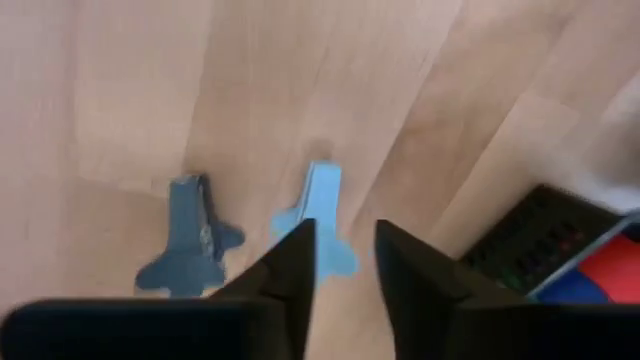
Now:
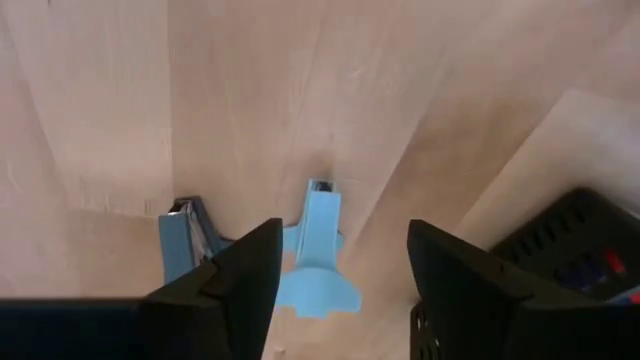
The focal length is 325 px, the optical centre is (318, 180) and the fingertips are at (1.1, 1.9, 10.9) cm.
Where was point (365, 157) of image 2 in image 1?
[362, 142]
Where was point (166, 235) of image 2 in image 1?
[175, 204]
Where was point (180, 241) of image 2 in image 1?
[188, 212]
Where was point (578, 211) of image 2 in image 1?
[539, 202]
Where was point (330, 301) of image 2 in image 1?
[328, 266]
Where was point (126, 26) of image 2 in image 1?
out of view
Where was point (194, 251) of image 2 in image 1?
[199, 224]
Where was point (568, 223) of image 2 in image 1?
[533, 211]
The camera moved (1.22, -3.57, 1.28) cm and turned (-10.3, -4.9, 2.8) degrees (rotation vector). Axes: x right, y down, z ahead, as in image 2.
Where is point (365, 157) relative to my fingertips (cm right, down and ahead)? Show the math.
Same point in image 1: (362, 142)
Lens distortion: small
Without the rotation = (362, 142) rotated by (10.3, 4.9, -2.8) degrees = (390, 77)
Disparity in y = 77 - 157 = -80 px
Pixels from centre = 77 - 180 = -103 px
Depth = (focal length * move down - pixels from centre * move ahead) / disparity = (325 * (-3.57) - (-103) * 1.28) / (-80) = (-1160.25 - (-131.84)) / (-80) = -1028.41 / (-80) = 12.9 cm
Right of the camera = (x - centre x) * depth / focal length = (365 - 318) * 12.9 / 325 = 1.9 cm
Down from the camera = (y - centre y) * depth / focal length = (157 - 180) * 12.9 / 325 = -0.9 cm
Offset = (right, down, depth) - fingertips = (1.9, -0.9, 12.9) - (1.1, 1.9, 10.9) = (0.8, -2.8, 2.0) cm
Is that point where the fingertips would close? no
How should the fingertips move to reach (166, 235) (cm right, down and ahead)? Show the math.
Same point in image 1: (175, 204)
Lens distortion: small
Without the rotation = (175, 204) rotated by (10.3, 4.9, -2.8) degrees = (207, 152)
Disparity in y = 152 - 235 = -83 px
Pixels from centre = 152 - 180 = -28 px
Depth = (focal length * move down - pixels from centre * move ahead) / disparity = (325 * (-3.57) - (-28) * 1.28) / (-83) = (-1160.25 - (-35.84)) / (-83) = -1124.41 / (-83) = 13.5 cm
Right of the camera = (x - centre x) * depth / focal length = (166 - 318) * 13.5 / 325 = -6.3 cm
Down from the camera = (y - centre y) * depth / focal length = (235 - 180) * 13.5 / 325 = 2.3 cm
Offset = (right, down, depth) - fingertips = (-6.3, 2.3, 13.5) - (1.1, 1.9, 10.9) = (-7.4, 0.4, 2.6) cm
Is that point where the fingertips would close? no
